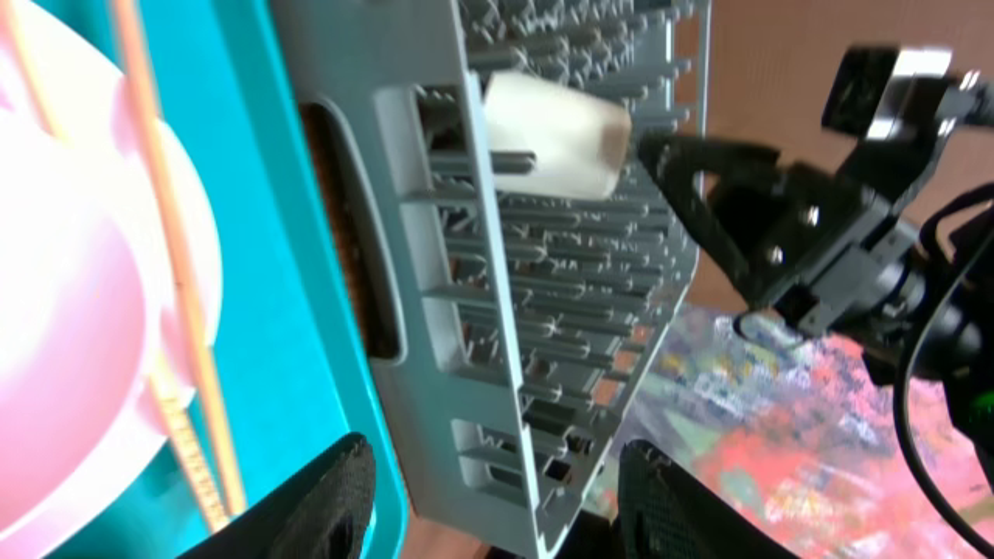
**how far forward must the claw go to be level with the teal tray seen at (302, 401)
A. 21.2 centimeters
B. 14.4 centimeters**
B. 14.4 centimeters

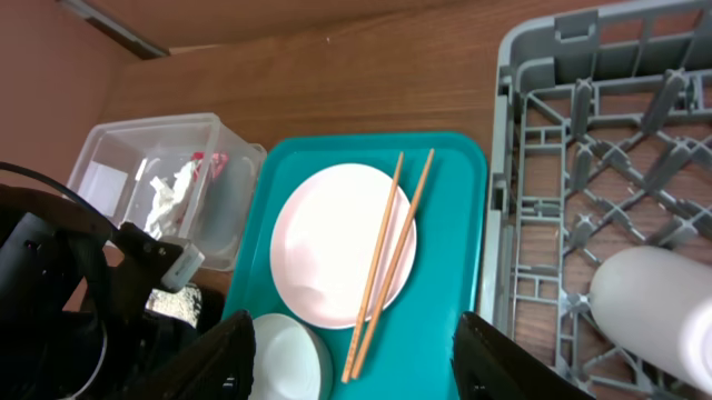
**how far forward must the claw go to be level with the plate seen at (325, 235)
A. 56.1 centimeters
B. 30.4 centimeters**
B. 30.4 centimeters

